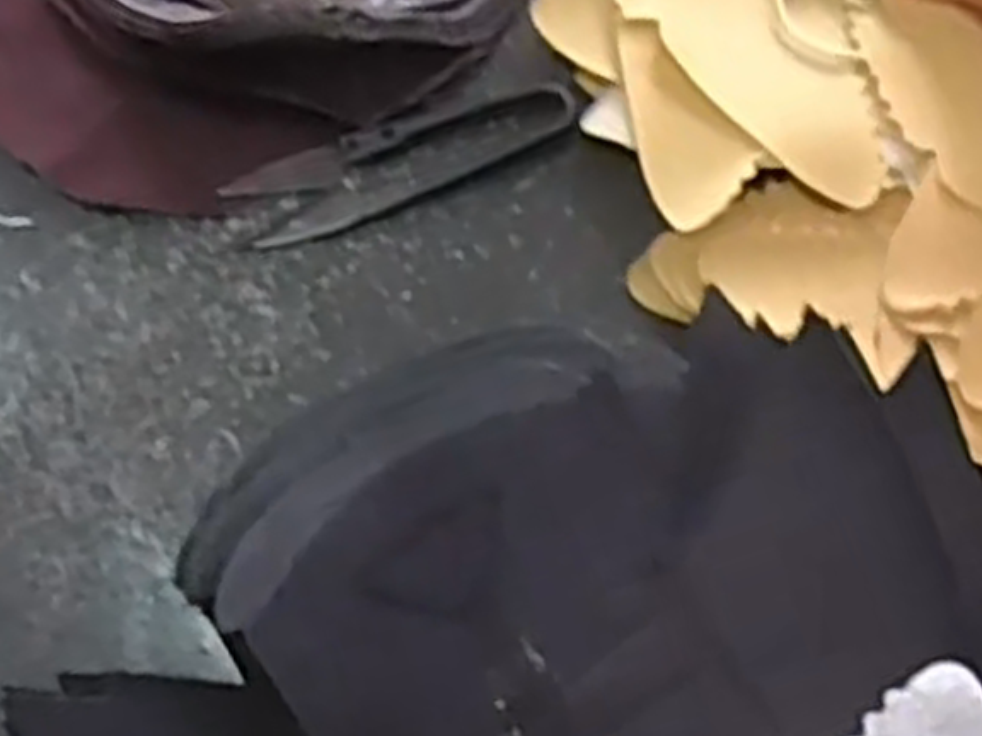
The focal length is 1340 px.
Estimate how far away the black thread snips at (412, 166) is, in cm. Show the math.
Edge pixels: (239, 243), (576, 88)
Actual size: about 10.6 cm
Size in pixels = sqrt((576 - 239)^2 + (243 - 88)^2) = 371 px
Depth = focal length * actual size / size in pixels = 1340 * 10.6 / 371 = 38.3 cm
